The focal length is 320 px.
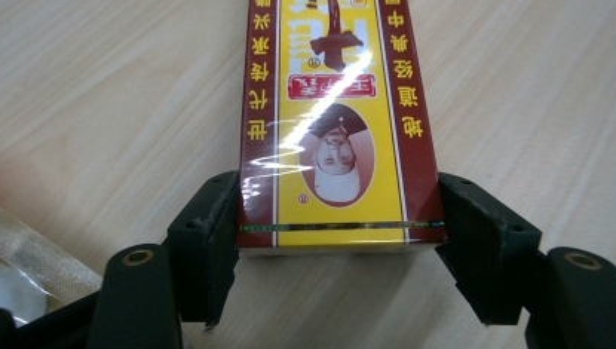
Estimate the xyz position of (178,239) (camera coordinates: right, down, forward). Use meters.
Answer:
(-0.026, 0.013, 0.064)

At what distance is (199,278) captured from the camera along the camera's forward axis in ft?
0.21

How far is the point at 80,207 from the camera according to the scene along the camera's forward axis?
12.4 centimetres

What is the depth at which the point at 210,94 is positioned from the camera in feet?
0.45

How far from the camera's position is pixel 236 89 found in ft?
0.45

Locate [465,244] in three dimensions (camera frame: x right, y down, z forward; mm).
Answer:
(37, 16, 75)

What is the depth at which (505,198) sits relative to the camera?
0.12m

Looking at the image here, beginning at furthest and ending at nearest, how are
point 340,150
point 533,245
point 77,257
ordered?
point 77,257 > point 340,150 > point 533,245

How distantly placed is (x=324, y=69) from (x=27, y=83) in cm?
13.4

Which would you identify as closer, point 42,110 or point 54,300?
point 54,300

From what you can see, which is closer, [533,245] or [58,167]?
[533,245]

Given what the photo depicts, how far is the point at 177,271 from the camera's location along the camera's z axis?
2.60 inches

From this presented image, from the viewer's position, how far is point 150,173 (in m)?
0.13

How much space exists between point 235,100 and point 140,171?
0.156 ft

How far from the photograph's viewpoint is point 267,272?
0.380 feet

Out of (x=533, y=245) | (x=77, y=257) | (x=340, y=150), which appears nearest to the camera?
(x=533, y=245)

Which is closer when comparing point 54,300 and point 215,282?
point 215,282

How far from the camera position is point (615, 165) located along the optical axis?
12.5 centimetres

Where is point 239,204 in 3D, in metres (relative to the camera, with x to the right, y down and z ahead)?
(-0.017, 0.008, 0.082)

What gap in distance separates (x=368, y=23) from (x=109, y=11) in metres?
0.12

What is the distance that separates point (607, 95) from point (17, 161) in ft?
0.80

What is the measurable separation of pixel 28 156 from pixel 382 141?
140 mm
